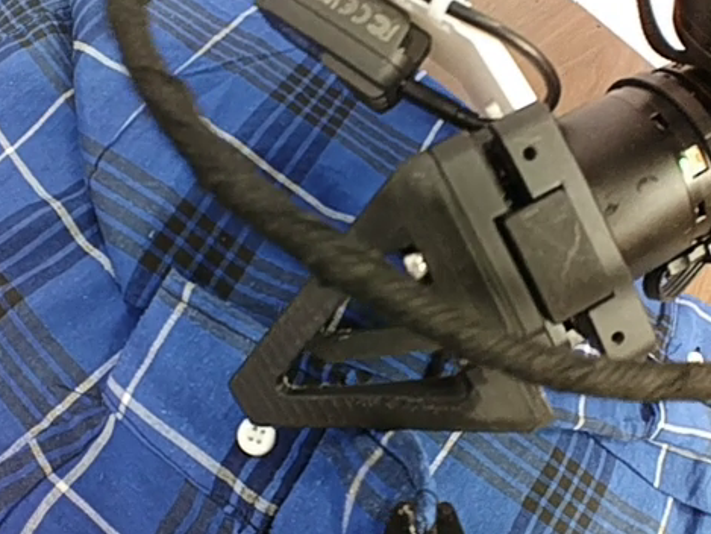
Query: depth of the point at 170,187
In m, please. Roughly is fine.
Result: Its depth is about 0.20m.
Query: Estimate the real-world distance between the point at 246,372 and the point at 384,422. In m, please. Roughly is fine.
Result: approx 0.04m
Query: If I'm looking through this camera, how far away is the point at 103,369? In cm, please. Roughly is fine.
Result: The depth is 18cm.
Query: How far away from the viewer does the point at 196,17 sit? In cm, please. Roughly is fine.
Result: Somewhere near 24cm.
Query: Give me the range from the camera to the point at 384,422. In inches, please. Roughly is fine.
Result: Maybe 5in.
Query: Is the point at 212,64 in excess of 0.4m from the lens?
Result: nope
